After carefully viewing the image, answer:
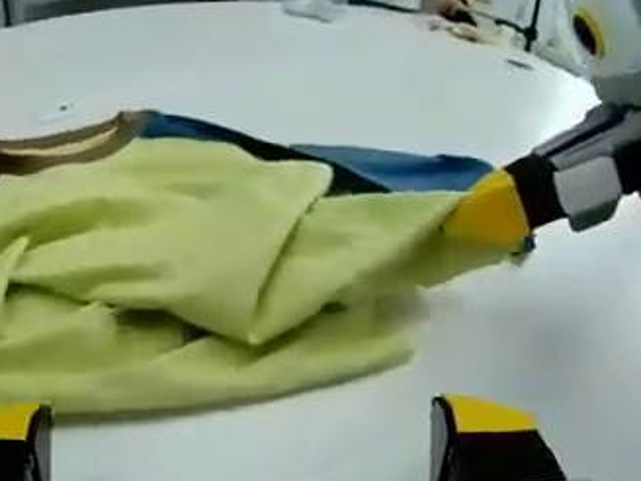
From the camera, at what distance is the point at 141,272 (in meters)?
0.18

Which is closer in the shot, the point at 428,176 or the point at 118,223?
the point at 118,223

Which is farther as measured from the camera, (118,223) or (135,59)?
(135,59)

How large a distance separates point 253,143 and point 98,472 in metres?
0.25

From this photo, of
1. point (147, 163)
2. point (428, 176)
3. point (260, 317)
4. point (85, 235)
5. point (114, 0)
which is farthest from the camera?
point (114, 0)

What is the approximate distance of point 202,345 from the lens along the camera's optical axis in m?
0.17

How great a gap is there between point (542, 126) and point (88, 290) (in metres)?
0.71

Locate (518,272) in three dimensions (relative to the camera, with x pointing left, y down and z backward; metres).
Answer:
(-0.151, 0.025, -0.287)

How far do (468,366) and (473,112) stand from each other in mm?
465

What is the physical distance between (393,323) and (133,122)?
265 millimetres

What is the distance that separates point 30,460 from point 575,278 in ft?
1.19

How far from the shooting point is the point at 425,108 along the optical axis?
0.53m

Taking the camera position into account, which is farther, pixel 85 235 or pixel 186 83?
pixel 186 83

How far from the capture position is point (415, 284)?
0.738 ft

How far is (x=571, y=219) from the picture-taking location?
0.577 ft

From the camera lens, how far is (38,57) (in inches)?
18.39

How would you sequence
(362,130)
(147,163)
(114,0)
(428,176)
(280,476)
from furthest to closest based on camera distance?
1. (114,0)
2. (362,130)
3. (428,176)
4. (147,163)
5. (280,476)

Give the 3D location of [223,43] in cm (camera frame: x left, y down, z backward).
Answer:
(14.9, -32.4, -61.6)

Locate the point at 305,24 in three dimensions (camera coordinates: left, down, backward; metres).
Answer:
(0.016, -0.500, -0.877)

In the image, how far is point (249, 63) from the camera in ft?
1.79

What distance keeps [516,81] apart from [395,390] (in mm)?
968

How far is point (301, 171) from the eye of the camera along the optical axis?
274 millimetres

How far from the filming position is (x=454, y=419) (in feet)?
0.33
